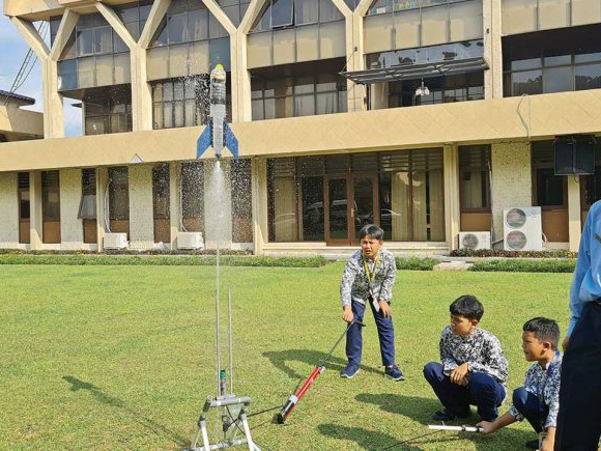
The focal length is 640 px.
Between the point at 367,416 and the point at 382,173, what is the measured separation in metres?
18.2

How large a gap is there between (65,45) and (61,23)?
999mm

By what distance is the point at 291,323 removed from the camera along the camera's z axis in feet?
30.2

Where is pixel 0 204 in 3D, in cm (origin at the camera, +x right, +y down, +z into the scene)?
(-1386, -96, 3008)

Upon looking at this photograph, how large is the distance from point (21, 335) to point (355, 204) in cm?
1570

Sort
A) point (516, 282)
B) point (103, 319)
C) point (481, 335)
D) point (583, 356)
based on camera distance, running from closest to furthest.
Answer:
point (583, 356)
point (481, 335)
point (103, 319)
point (516, 282)

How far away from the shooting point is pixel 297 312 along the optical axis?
10.2 meters

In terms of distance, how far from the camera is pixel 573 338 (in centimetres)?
324

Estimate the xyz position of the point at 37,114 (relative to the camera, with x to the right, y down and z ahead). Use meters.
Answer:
(-15.08, -6.37, 37.34)

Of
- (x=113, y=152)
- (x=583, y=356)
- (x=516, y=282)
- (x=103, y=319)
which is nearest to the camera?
(x=583, y=356)

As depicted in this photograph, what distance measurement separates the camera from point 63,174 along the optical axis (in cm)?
2833

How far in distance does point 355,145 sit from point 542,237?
6598 mm

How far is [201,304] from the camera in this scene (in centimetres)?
1142

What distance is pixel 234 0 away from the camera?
25111mm

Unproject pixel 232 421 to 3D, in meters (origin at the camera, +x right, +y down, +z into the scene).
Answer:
(-0.44, 1.27, 4.17)

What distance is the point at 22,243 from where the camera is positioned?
2974 centimetres

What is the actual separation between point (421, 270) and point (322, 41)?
34.7 ft

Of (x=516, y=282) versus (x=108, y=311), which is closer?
(x=108, y=311)

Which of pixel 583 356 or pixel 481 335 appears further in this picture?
pixel 481 335

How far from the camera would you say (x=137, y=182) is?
87.6ft

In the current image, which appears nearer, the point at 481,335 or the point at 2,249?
the point at 481,335

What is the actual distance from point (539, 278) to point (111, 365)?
394 inches

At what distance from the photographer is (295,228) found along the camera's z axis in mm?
24358
